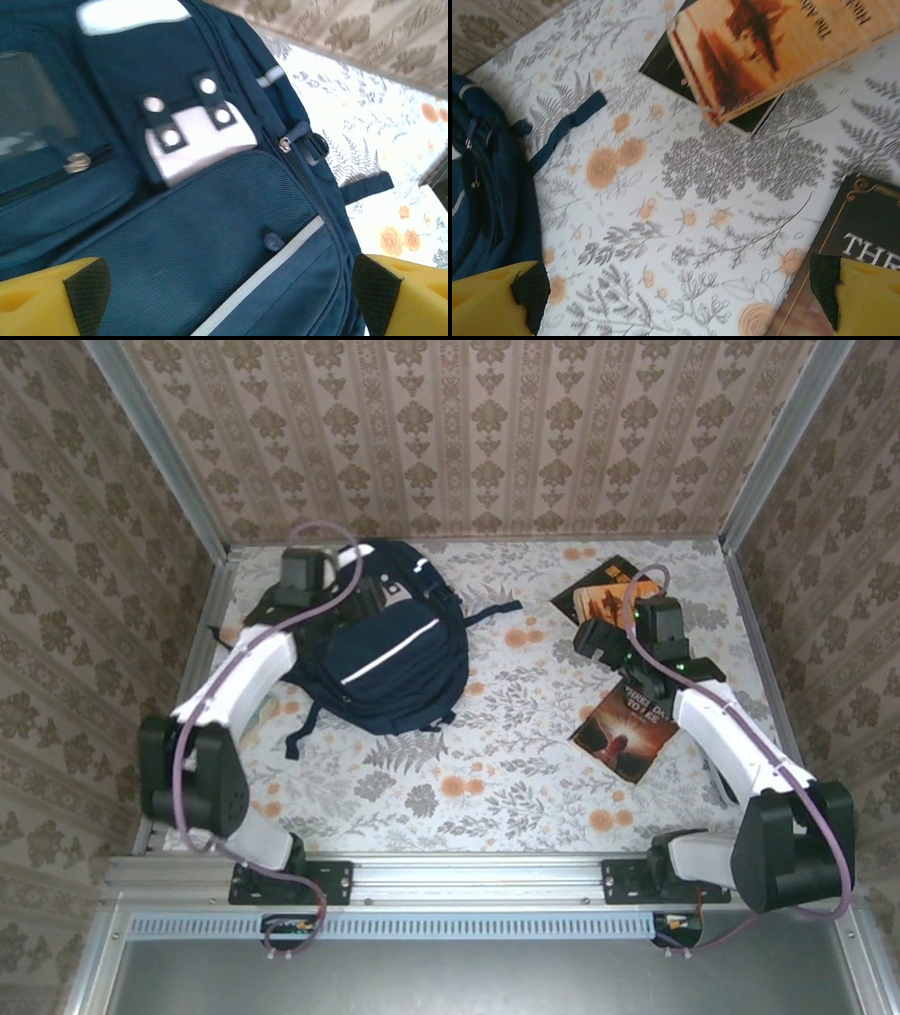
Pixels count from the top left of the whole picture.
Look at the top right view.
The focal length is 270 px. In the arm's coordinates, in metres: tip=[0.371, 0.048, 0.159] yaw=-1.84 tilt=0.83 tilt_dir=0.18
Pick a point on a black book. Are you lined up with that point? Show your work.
Black book: pixel (667, 70)
Spot straight below the gripper: (758, 257)
Gap right in the image ~ -0.069 m
Gap up in the image ~ 0.181 m
Image right, in the arm's axes = (cos(yaw), sin(yaw)) = (cos(-1.84), sin(-1.84)) = (-0.266, -0.964)
Image up, in the arm's axes = (-sin(yaw), cos(yaw)) = (0.964, -0.266)
Move = gap right * image right + gap up * image up = -0.069 * (-0.266, -0.964) + 0.181 * (0.964, -0.266) = (0.193, 0.018) m
New position = tip + move = (0.371, 0.048) + (0.193, 0.018) = (0.564, 0.066) m
Length of the move = sqrt(0.193**2 + 0.018**2) = 0.194 m
Lined up (within 0.02 m)? 0.194 >= 0.02, so no
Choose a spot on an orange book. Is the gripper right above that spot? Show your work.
Orange book: pixel (773, 49)
Spot straight below the gripper: (758, 257)
Gap right in the image ~ 0.035 m
Gap up in the image ~ 0.155 m
Image right, in the arm's axes = (cos(yaw), sin(yaw)) = (cos(-1.84), sin(-1.84)) = (-0.266, -0.964)
Image up, in the arm's axes = (-sin(yaw), cos(yaw)) = (0.964, -0.266)
Move = gap right * image right + gap up * image up = 0.035 * (-0.266, -0.964) + 0.155 * (0.964, -0.266) = (0.140, -0.075) m
New position = tip + move = (0.371, 0.048) + (0.140, -0.075) = (0.511, -0.027) m
Length of the move = sqrt(0.140**2 + (-0.075)**2) = 0.159 m
Lined up (within 0.02 m)? 0.159 >= 0.02, so no
